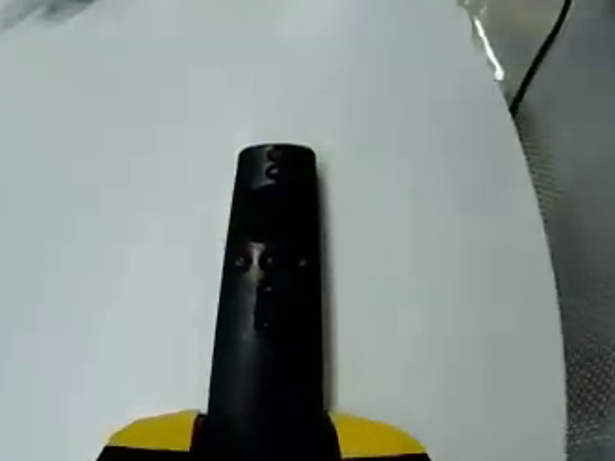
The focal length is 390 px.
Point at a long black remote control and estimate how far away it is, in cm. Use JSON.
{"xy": [268, 441], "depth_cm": 9.9}
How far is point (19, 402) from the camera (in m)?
0.13
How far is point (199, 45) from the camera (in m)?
0.29
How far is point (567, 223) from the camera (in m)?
0.17
